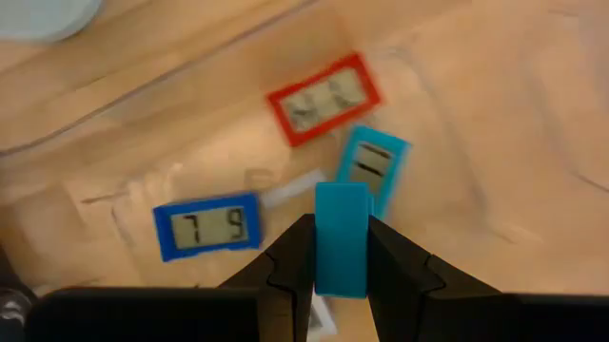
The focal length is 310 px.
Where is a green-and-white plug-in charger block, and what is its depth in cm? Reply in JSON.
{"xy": [36, 20], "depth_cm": 18.7}
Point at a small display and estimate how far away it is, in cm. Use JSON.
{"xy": [326, 100], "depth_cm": 18.5}
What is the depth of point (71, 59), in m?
0.198
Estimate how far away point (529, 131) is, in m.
0.200
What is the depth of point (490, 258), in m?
0.206
